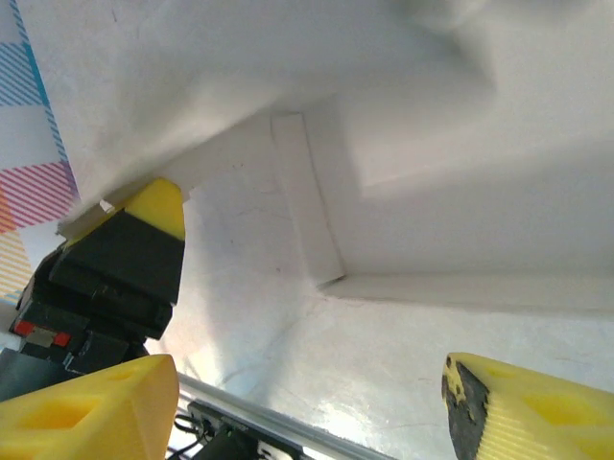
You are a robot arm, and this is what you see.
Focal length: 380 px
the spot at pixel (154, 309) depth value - 7.9 inches
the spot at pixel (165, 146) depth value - 15.6 inches
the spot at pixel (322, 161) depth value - 11.2 inches
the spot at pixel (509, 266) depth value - 8.9 inches
